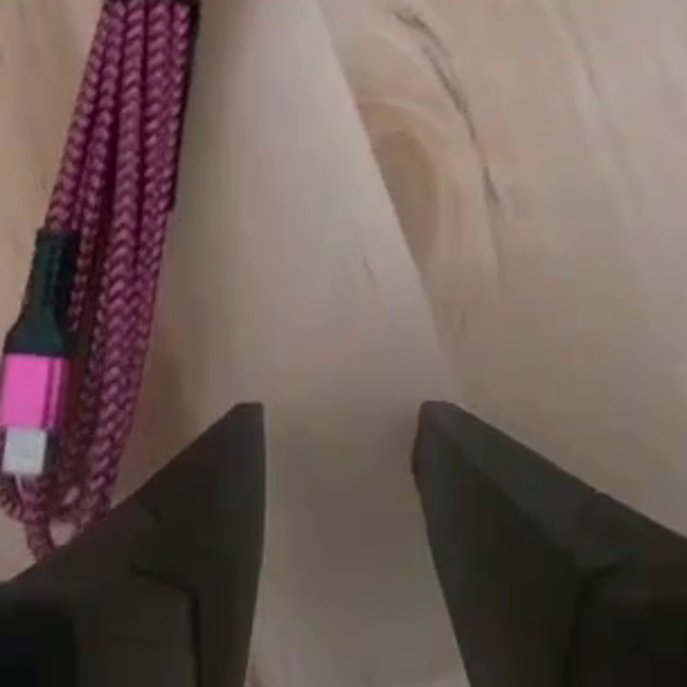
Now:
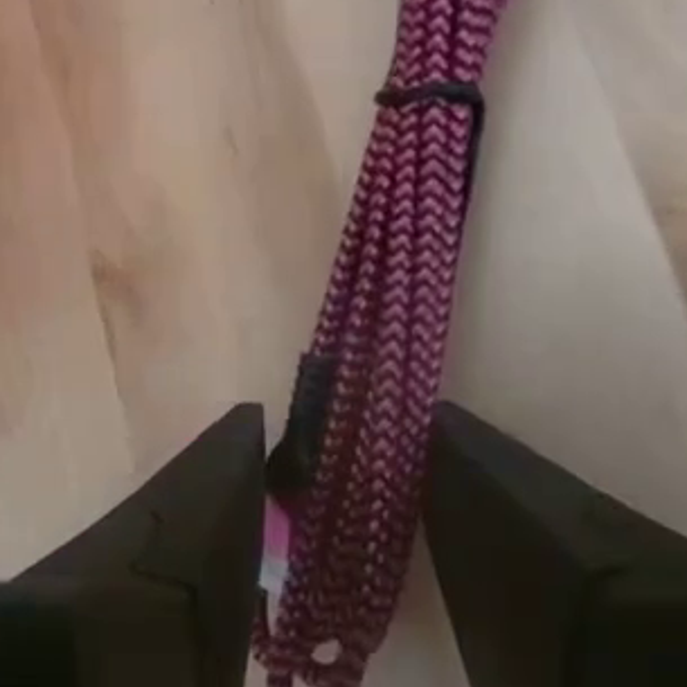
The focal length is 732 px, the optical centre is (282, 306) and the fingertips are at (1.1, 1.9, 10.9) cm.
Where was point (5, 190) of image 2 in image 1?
out of view
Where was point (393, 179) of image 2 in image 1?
[121, 67]
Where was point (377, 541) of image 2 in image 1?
[117, 384]
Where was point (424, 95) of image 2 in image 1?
out of view
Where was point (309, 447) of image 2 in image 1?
[60, 327]
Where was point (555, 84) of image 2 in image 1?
[279, 2]
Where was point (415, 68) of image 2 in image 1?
out of view
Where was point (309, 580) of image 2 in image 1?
[61, 437]
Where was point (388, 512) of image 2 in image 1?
[125, 360]
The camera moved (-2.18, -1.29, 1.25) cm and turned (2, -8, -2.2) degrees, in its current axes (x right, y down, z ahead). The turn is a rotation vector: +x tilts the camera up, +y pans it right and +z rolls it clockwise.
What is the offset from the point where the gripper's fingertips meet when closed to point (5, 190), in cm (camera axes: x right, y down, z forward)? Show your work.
In image 1: out of view, so can't triangulate
Depth by eye ≈ 14.5 cm
Right of the camera = (x - centre x) × depth / focal length = (5 - 282) × 14.5 / 732 = -5.5 cm
Down from the camera = (y - centre y) × depth / focal length = (190 - 306) × 14.5 / 732 = -2.3 cm
From the fingertips = (right, down, depth) - fingertips = (-5.5, -2.3, 14.5) - (1.1, 1.9, 10.9) = (-6.6, -4.2, 3.6) cm
Would the fingertips close on that exact spot? no
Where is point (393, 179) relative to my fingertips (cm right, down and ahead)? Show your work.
In image 1: (121, 67)
Lens distortion: small
With the camera's turn undone = (121, 67) rotated by (-2, 8, 2.2) degrees = (235, 95)
Shift in x = 235 - 393 = -158 px
Pixels from centre = 235 - 282 = -47 px
Depth = (focal length × move right - pixels from centre × move ahead) / shift = (732 × (-2.18) - (-47) × 1.25) / (-158) = (-1595.76 - (-58.75)) / (-158) = -1537.01 / (-158) = 9.7 cm
Right of the camera = (x - centre x) × depth / focal length = (393 - 282) × 9.7 / 732 = 1.5 cm
Down from the camera = (y - centre y) × depth / focal length = (179 - 306) × 9.7 / 732 = -1.7 cm
From the fingertips = (right, down, depth) - fingertips = (1.5, -1.7, 9.7) - (1.1, 1.9, 10.9) = (0.4, -3.6, -1.2) cm
Would the fingertips close on that exact spot? no
